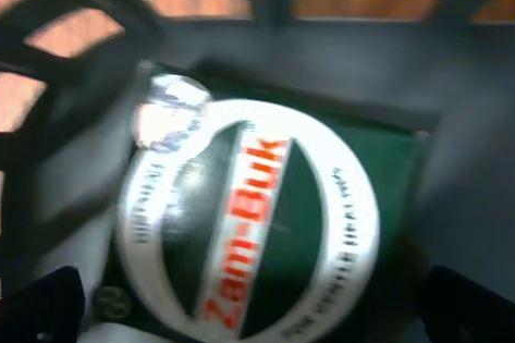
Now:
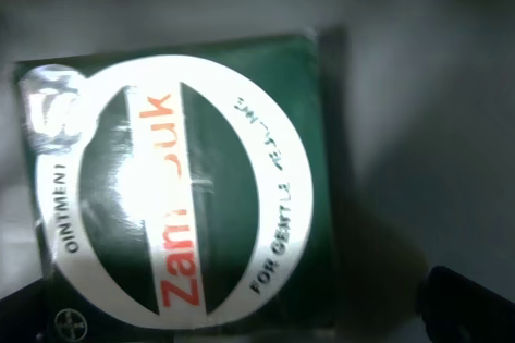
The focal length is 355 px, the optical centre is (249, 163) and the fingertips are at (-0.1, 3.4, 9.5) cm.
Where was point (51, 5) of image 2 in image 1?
[212, 31]
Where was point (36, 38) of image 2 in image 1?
[184, 52]
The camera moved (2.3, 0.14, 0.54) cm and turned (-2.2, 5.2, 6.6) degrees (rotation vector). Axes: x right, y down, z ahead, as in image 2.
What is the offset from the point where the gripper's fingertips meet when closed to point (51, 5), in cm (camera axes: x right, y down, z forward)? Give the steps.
Same point in image 1: (212, 31)
Lens distortion: small
Corrected for the turn = (212, 31) rotated by (2.2, -5.2, -6.6) degrees = (162, 20)
Parallax in x = 162 − 51 = 111 px
Pixels from centre = 162 − 249 = -87 px
Depth = (focal length × move right − pixels from centre × move ahead) / parallax = (355 × 2.3 − (-87) × 0.54) / 111 = (816.5 − (-46.98)) / 111 = 863.48 / 111 = 7.8 cm
Right of the camera = (x − centre x) × depth / focal length = (51 − 249) × 7.8 / 355 = -4.4 cm
Down from the camera = (y − centre y) × depth / focal length = (5 − 163) × 7.8 / 355 = -3.5 cm
From the fingertips = (right, down, depth) − fingertips = (-4.4, -3.5, 7.8) − (-0.1, 3.4, 9.5) = (-4.3, -6.9, -1.7) cm
Is that point where the fingertips would close? no
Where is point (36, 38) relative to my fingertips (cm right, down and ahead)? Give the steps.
Same point in image 1: (184, 52)
Lens distortion: small
Corrected for the turn = (184, 52) rotated by (2.2, -5.2, -6.6) degrees = (135, 45)
Parallax in x = 135 − 36 = 99 px
Pixels from centre = 135 − 249 = -114 px
Depth = (focal length × move right − pixels from centre × move ahead) / parallax = (355 × 2.3 − (-114) × 0.54) / 99 = (816.5 − (-61.56)) / 99 = 878.06 / 99 = 8.9 cm
Right of the camera = (x − centre x) × depth / focal length = (36 − 249) × 8.9 / 355 = -5.3 cm
Down from the camera = (y − centre y) × depth / focal length = (38 − 163) × 8.9 / 355 = -3.1 cm
From the fingertips = (right, down, depth) − fingertips = (-5.3, -3.1, 8.9) − (-0.1, 3.4, 9.5) = (-5.2, -6.5, -0.6) cm
Is that point where the fingertips would close? no
